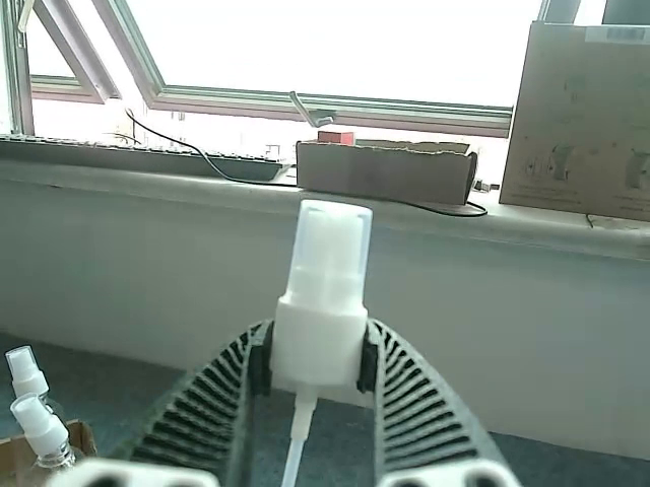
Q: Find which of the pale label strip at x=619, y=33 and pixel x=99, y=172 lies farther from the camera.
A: pixel x=99, y=172
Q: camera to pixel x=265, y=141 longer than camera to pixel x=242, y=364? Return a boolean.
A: true
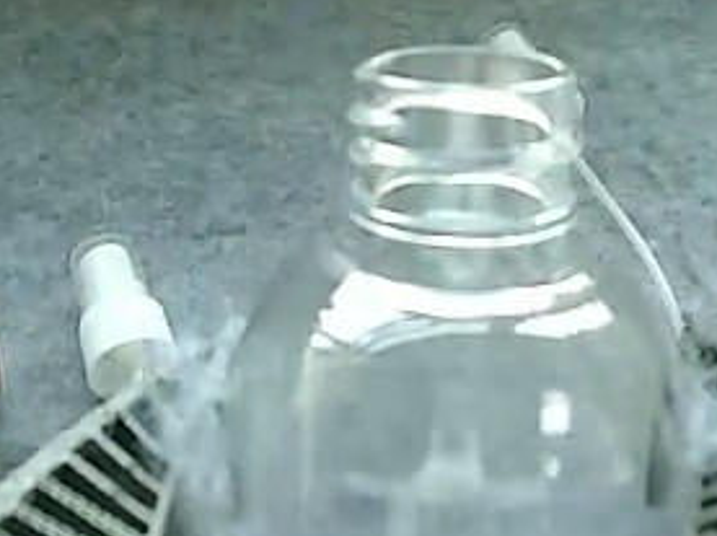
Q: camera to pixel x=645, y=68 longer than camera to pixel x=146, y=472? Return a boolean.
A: true
